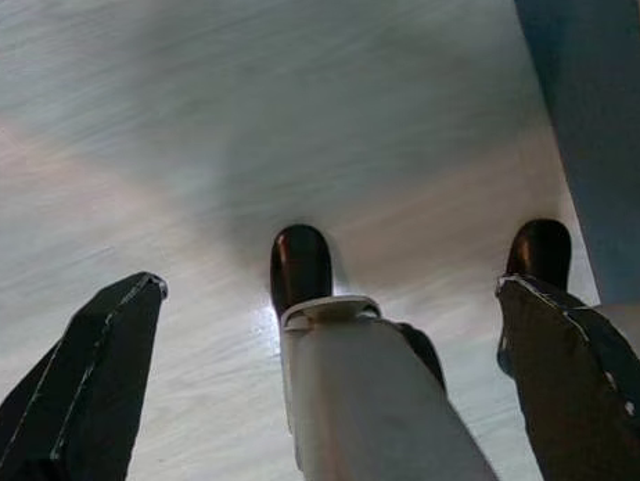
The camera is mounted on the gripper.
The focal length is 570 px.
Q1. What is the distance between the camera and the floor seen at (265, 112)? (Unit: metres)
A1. 0.598 m.

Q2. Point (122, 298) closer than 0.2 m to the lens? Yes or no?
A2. Yes.

